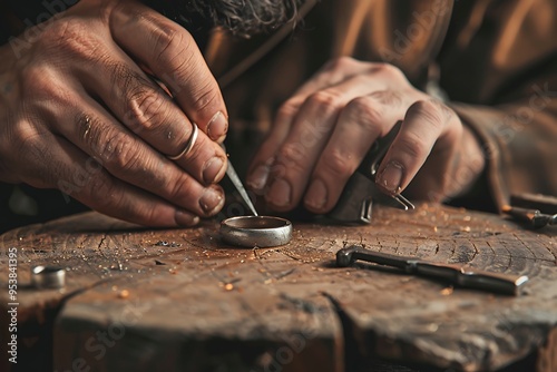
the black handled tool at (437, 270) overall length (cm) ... 6.1
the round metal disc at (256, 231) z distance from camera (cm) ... 32.7
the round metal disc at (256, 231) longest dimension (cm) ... 2.6
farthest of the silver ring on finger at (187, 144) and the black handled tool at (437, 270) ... silver ring on finger
